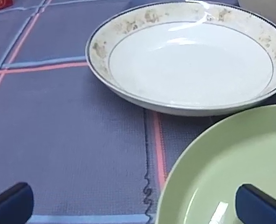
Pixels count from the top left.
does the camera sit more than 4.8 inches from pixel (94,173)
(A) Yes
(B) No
(A) Yes
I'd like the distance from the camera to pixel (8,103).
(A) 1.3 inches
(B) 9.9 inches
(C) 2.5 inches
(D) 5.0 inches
(B) 9.9 inches
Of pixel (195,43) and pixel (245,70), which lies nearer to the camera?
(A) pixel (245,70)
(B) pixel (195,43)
(A) pixel (245,70)
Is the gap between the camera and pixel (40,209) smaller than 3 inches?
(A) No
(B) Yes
(A) No
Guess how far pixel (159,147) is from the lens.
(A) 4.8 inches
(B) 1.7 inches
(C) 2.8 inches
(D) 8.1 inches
(D) 8.1 inches
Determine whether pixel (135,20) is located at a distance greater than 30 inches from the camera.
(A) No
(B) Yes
(A) No
